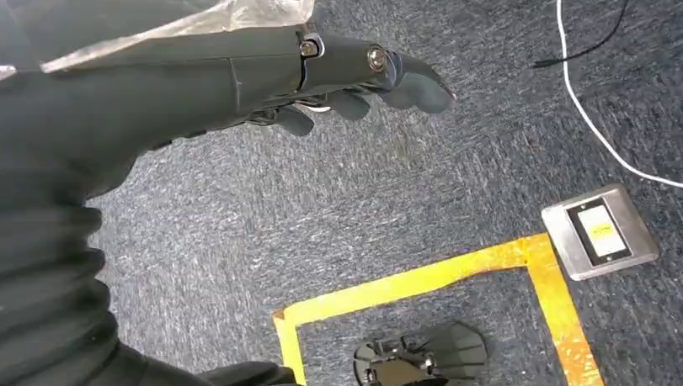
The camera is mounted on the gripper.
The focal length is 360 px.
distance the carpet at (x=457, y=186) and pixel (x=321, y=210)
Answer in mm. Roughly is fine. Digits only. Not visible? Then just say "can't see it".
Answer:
260
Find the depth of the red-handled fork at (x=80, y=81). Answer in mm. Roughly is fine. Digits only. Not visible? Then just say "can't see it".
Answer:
can't see it
